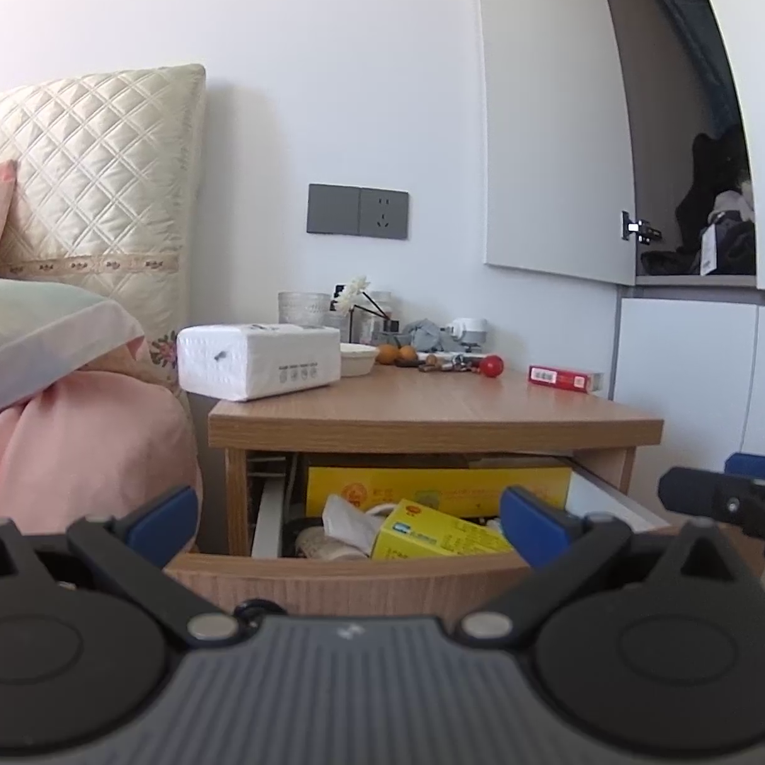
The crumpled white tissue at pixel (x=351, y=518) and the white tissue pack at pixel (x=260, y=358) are 5.7 inches apart.
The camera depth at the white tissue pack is 14.3 inches.
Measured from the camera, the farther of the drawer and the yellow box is the yellow box.
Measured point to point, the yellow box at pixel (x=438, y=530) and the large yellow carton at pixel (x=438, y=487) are 3.7 inches apart.
